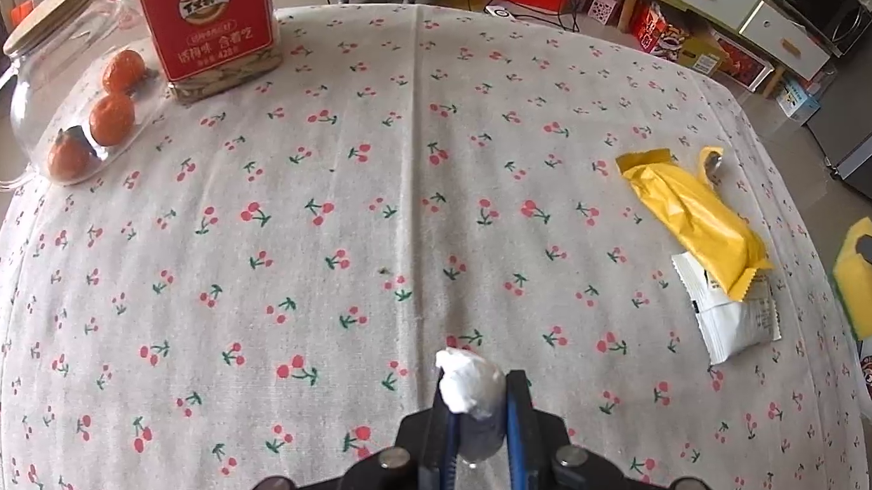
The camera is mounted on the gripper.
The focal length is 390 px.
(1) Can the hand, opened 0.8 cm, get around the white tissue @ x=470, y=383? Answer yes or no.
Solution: No.
